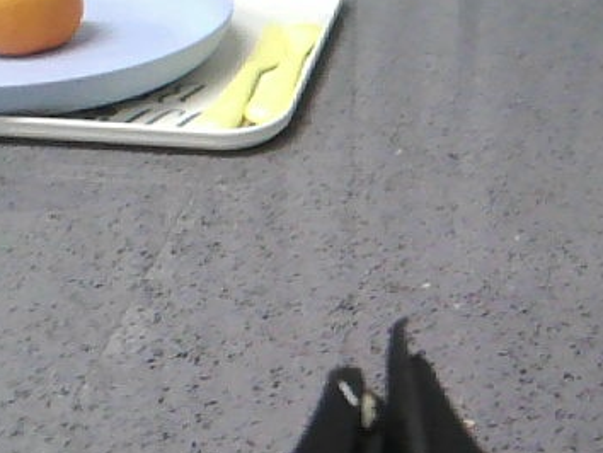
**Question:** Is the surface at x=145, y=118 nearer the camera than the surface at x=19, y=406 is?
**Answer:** no

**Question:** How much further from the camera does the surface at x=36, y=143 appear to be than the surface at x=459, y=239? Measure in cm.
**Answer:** approx. 9.2 centimeters

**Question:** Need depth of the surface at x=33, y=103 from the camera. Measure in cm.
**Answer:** approx. 43.5 centimeters

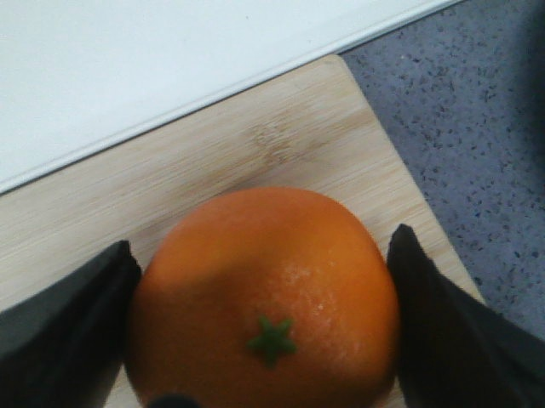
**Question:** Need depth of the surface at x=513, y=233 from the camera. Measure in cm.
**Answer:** approx. 17.3 centimeters

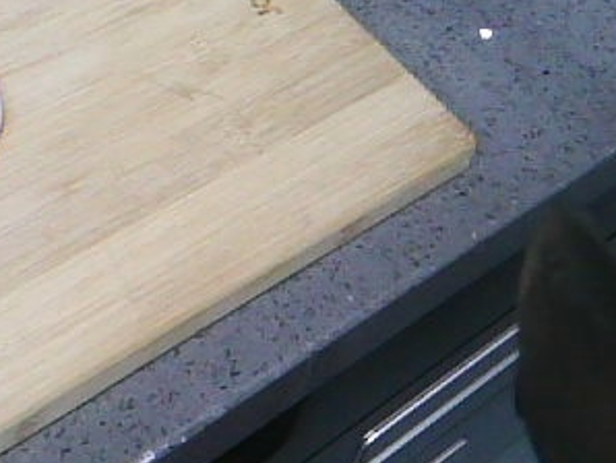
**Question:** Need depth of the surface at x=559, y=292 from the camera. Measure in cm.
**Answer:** approx. 10.2 centimeters

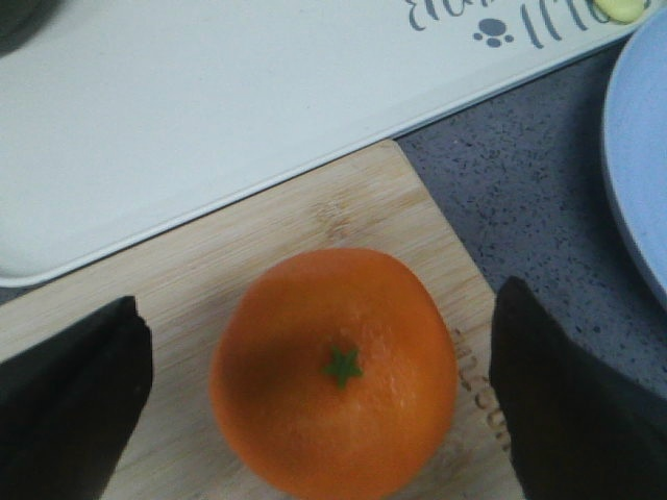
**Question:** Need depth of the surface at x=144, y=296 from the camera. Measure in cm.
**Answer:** approx. 19.8 centimeters

